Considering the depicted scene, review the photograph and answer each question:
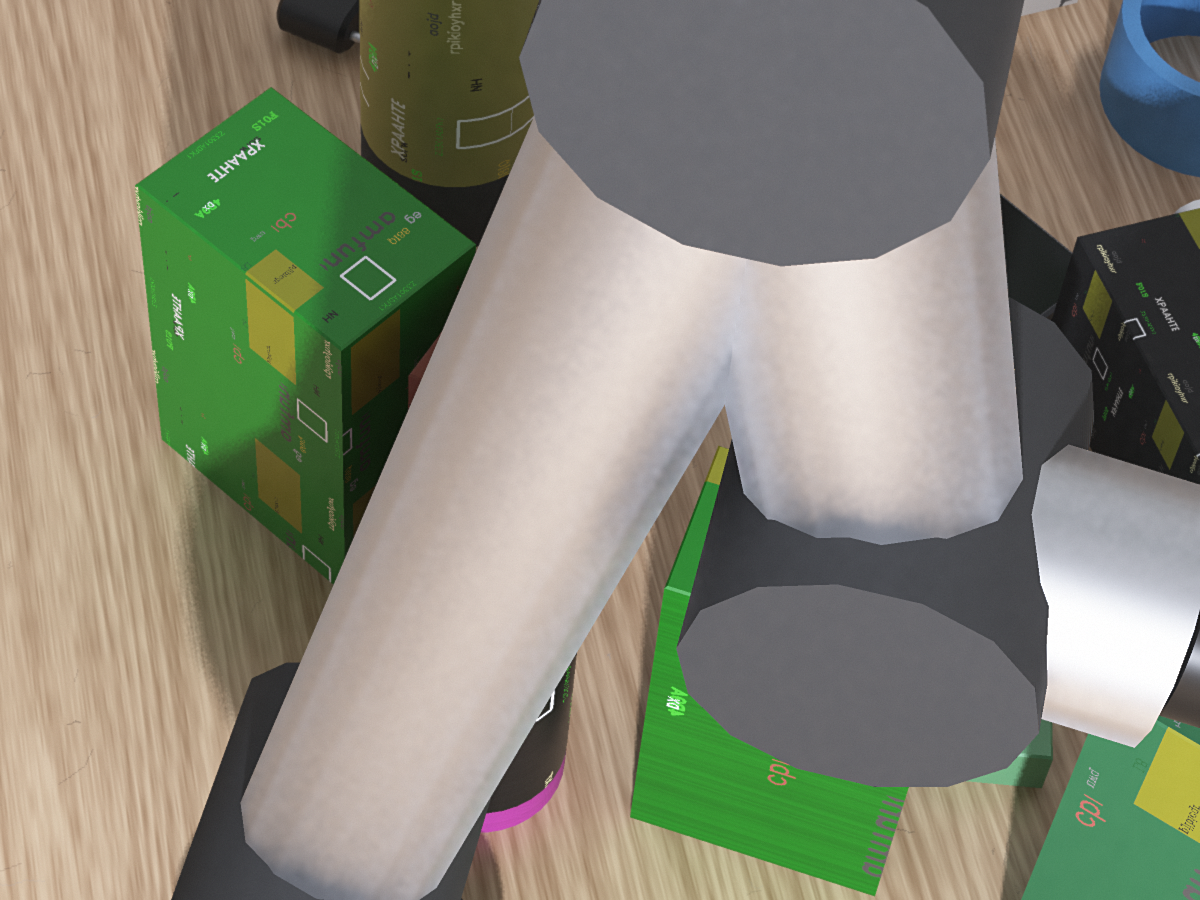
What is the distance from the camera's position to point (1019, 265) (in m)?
1.219

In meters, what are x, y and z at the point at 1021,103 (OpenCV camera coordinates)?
(0.185, -0.152, 1.282)

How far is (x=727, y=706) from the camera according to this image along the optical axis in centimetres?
69.8

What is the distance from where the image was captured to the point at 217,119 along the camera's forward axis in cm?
124.8

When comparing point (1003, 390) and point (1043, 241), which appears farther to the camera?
point (1043, 241)

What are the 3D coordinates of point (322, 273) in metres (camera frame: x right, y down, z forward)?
(-0.095, -0.061, 1.006)

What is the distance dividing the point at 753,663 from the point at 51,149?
2.096 ft

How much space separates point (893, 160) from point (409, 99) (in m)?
0.641

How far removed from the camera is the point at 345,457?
1.041 m

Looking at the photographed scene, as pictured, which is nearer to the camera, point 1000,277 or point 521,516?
point 1000,277

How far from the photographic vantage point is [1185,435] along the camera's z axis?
1.088 m

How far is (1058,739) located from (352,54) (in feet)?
1.422

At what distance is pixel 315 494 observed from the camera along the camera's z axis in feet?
3.533

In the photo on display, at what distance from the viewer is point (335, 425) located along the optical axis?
1.028 m

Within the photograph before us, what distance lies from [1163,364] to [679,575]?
0.851 feet

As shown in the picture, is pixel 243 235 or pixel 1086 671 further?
pixel 243 235

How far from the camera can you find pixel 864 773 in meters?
0.707
